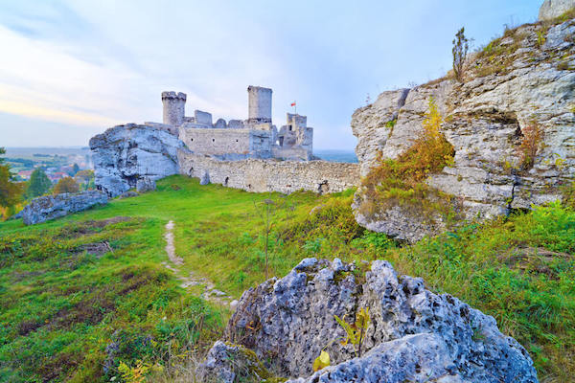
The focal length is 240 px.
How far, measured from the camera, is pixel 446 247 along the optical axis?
15.0 ft

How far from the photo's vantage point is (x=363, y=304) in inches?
96.7

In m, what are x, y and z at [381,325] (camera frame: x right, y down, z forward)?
(0.82, 1.16, 2.06)

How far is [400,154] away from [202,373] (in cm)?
734

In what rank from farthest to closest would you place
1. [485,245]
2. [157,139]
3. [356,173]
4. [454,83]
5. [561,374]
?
[157,139] > [356,173] > [454,83] > [485,245] > [561,374]

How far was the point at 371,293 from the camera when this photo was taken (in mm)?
2418

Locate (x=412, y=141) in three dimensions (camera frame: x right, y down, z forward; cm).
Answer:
(388, -156, 739)

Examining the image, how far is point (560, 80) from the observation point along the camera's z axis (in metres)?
4.83

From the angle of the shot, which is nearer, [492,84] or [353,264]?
[353,264]

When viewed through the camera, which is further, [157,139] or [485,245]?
[157,139]

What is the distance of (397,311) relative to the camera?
203 cm

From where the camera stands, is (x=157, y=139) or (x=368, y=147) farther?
(x=157, y=139)

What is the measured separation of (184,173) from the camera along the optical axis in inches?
1088

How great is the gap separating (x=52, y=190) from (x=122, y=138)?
30.1 metres

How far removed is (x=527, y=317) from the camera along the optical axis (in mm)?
2730

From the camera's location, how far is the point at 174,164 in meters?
28.4

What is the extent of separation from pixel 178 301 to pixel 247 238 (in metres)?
3.04

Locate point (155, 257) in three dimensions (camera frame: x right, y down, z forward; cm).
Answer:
(-471, 235, 851)

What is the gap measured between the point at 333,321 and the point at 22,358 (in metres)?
5.50

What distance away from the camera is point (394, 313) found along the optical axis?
205 cm

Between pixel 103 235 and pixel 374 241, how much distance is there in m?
11.2

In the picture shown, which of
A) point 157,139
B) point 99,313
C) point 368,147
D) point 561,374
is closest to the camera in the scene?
point 561,374

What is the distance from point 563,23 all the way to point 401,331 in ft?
25.2
